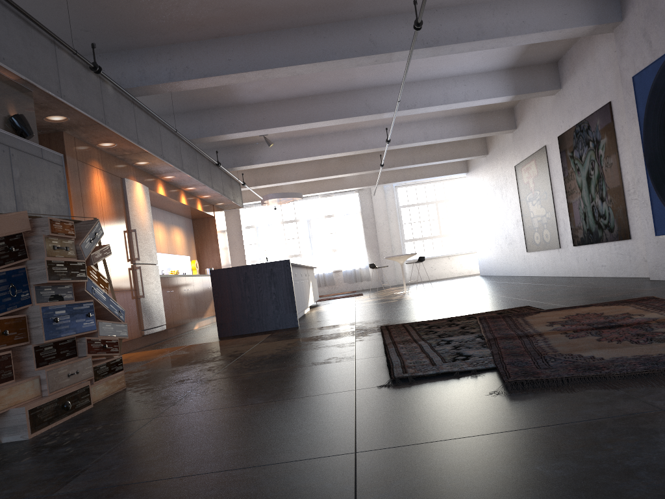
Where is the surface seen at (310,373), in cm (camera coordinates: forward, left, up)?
(391, 32, -76)

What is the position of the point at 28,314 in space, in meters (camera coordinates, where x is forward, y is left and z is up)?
(3.42, 1.95, -0.31)

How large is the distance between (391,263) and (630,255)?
13.3 meters

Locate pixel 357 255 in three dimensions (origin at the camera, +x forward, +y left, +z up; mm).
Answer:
(21842, -19, 268)

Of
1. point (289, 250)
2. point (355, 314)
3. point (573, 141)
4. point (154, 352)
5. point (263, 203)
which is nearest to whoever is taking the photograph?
point (154, 352)

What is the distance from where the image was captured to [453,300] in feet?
29.9

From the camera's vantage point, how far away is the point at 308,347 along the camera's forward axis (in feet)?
17.9

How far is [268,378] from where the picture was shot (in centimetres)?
393

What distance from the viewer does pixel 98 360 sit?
426 cm

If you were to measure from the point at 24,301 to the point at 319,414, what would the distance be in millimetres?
1966

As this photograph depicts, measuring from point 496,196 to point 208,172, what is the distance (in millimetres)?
8255

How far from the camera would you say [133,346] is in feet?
26.1

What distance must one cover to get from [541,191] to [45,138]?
9432mm

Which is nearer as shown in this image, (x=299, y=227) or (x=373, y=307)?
(x=373, y=307)

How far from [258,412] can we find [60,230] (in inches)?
74.3

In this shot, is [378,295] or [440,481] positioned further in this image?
[378,295]

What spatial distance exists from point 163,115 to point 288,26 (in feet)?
13.0

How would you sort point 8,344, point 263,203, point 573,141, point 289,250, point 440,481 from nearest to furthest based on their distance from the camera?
point 440,481 → point 8,344 → point 573,141 → point 263,203 → point 289,250

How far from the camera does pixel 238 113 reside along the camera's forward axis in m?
10.5

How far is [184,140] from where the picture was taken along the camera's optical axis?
32.8 feet

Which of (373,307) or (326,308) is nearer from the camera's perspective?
(373,307)

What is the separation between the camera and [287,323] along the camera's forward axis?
8.11 meters

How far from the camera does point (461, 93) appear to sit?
34.5 feet
